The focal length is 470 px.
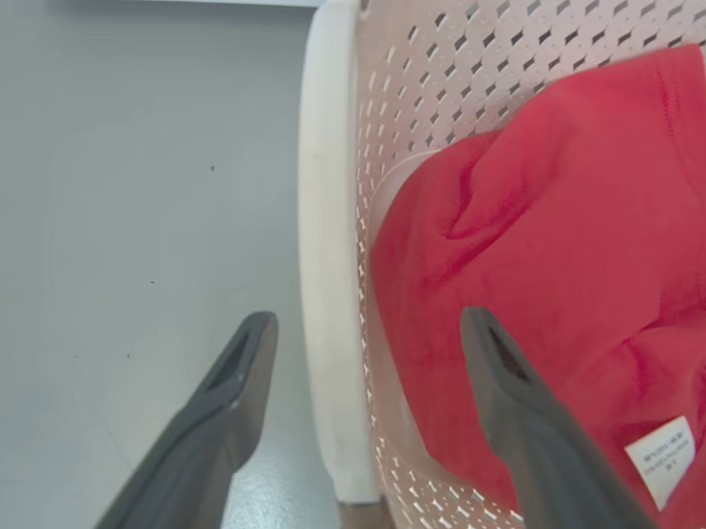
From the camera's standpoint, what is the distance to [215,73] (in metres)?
0.300

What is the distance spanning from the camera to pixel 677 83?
0.205 m

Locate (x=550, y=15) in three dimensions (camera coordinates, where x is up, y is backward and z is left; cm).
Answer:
(10.5, -19.7, -8.3)

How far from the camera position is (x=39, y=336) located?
10.37 inches

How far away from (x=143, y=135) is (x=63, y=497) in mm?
206

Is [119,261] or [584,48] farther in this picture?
[119,261]

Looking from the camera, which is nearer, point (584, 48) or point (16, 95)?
point (584, 48)

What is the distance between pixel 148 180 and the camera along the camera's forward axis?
0.287 m

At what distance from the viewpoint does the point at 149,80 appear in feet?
0.977

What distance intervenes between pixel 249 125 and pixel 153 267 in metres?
0.102

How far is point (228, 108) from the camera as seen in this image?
0.296 m

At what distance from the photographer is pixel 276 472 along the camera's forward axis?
0.814 feet

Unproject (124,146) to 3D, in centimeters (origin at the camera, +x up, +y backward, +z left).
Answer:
(7.0, -29.0, 13.5)

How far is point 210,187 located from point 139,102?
69mm

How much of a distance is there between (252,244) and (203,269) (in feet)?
0.101

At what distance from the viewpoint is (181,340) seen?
0.266 metres

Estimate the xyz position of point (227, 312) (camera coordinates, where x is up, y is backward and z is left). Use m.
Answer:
(-0.027, -0.270, 0.070)

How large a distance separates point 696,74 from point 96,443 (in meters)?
0.346

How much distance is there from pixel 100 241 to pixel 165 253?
38 millimetres

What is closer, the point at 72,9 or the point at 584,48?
the point at 584,48

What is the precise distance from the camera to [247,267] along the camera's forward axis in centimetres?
27.7
